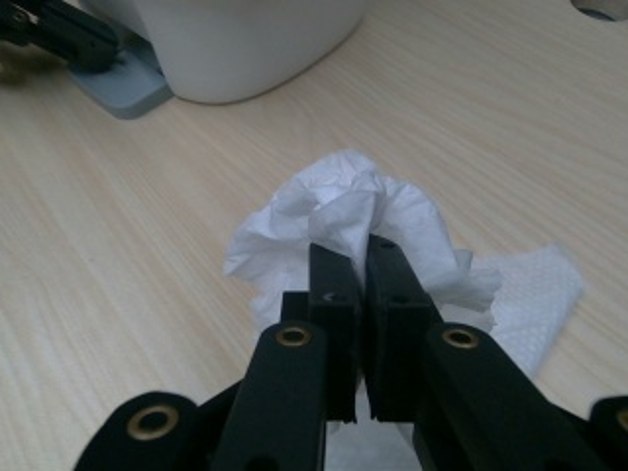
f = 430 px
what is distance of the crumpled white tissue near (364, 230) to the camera It's roughly 101 millimeters from the lens.
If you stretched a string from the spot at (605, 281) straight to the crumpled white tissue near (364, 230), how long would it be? Around 167 millimeters, point to point.
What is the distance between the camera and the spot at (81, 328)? The camera is 188 millimeters from the spot at (81, 328).
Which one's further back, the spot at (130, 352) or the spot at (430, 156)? Looks like the spot at (430, 156).
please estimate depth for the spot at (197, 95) I'd estimate 255 millimeters.
